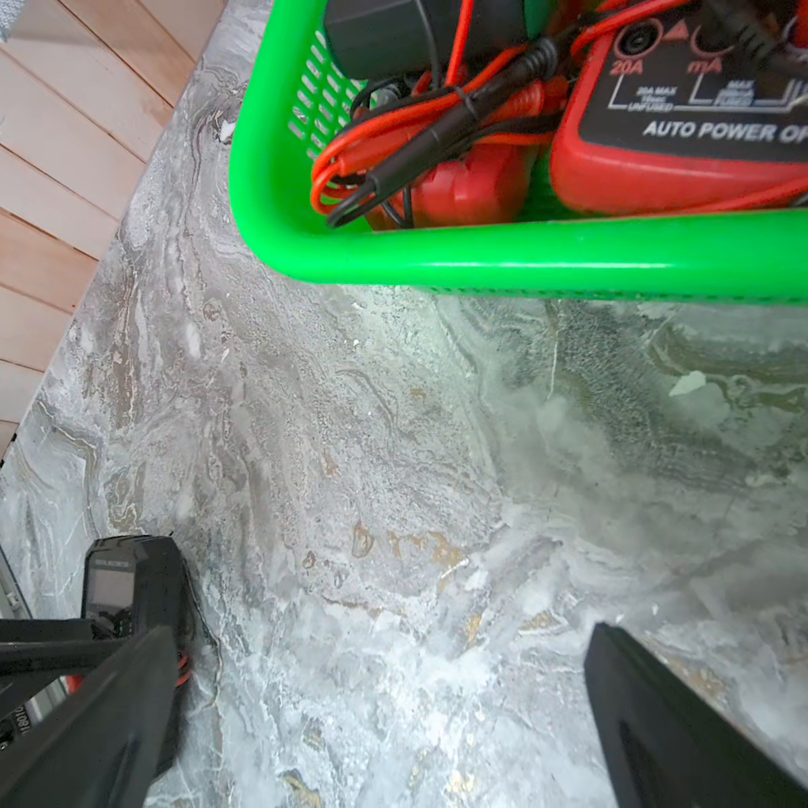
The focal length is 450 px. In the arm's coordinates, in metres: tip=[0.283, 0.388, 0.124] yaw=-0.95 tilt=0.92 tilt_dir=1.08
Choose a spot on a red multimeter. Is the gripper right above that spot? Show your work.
Red multimeter: pixel (686, 127)
Where the gripper would land: (520, 612)
Error right in the picture ≈ 0.074 m
Error up in the picture ≈ 0.114 m
Picture right, in the arm's axes = (cos(yaw), sin(yaw)) = (cos(-0.95), sin(-0.95)) = (0.582, -0.813)
Picture up, in the arm's axes = (-sin(yaw), cos(yaw)) = (0.813, 0.582)
Move = error right · picture right + error up · picture up = 0.074 · (0.582, -0.813) + 0.114 · (0.813, 0.582) = (0.136, 0.006) m
Target = tip + move = (0.283, 0.388) + (0.136, 0.006) = (0.419, 0.394) m
Distance to move = √(0.136² + 0.006²) = 0.136 m
Lined up (within 0.02 m)? 0.136 ≥ 0.02, so no
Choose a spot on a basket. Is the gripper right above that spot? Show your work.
Basket: pixel (695, 262)
Where the gripper would land: (520, 612)
Error right in the picture ≈ 0.069 m
Error up in the picture ≈ 0.075 m
Picture right, in the arm's axes = (cos(yaw), sin(yaw)) = (cos(-0.95), sin(-0.95)) = (0.582, -0.813)
Picture up, in the arm's axes = (-sin(yaw), cos(yaw)) = (0.813, 0.582)
Move = error right · picture right + error up · picture up = 0.069 · (0.582, -0.813) + 0.075 · (0.813, 0.582) = (0.101, -0.012) m
Target = tip + move = (0.283, 0.388) + (0.101, -0.012) = (0.384, 0.376) m
Distance to move = √(0.101² + (-0.012)²) = 0.102 m
Lined up (within 0.02 m)? 0.102 ≥ 0.02, so no
